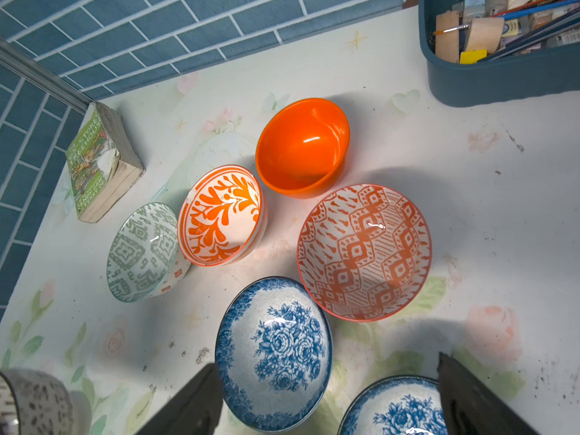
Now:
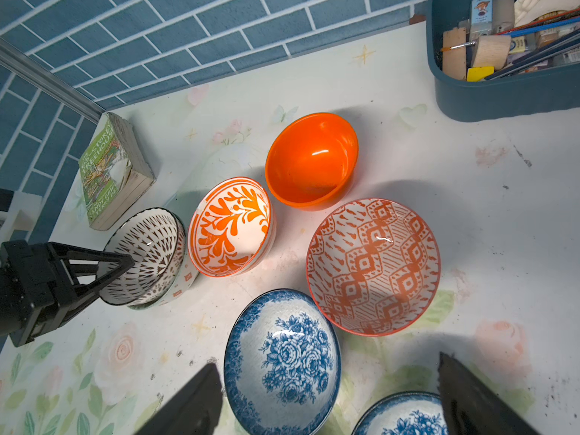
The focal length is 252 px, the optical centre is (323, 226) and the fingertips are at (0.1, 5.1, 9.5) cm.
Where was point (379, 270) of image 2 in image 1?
[371, 257]
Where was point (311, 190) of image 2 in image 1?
[302, 177]
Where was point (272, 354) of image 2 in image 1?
[264, 343]
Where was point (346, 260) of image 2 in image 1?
[338, 248]
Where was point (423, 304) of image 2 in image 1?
[415, 288]
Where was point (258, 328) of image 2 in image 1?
[250, 317]
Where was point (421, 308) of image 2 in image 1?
[412, 292]
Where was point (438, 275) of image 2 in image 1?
[430, 260]
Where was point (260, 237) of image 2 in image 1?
[251, 225]
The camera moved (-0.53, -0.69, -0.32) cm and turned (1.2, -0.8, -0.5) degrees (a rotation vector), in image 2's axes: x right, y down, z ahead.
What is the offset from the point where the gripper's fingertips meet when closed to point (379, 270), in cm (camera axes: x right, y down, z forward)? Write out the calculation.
In image 1: (371, 257)
Lens distortion: small
With the camera's turn undone = (371, 257) rotated by (-1.2, 0.8, 0.5) degrees = (375, 263)
Disparity in y = 263 - 270 = -7 px, too small to triangulate
Depth ~ 26.6 cm
Right of the camera ~ 5.9 cm
Down from the camera ~ 4.4 cm
From the fingertips = (right, down, depth) - fingertips = (5.9, 4.4, 26.6) - (0.1, 5.1, 9.5) = (5.8, -0.7, 17.1) cm
Between the fingers? no
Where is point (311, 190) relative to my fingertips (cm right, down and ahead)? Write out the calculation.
In image 1: (302, 177)
Lens distortion: small
With the camera's turn undone = (302, 177) rotated by (-1.2, 0.8, 0.5) degrees = (306, 182)
Disparity in y = 182 - 190 = -8 px, too small to triangulate
Depth ~ 32.4 cm
Right of the camera ~ -1.5 cm
Down from the camera ~ -4.4 cm
From the fingertips = (right, down, depth) - fingertips = (-1.5, -4.4, 32.4) - (0.1, 5.1, 9.5) = (-1.6, -9.5, 22.9) cm
Between the fingers? no
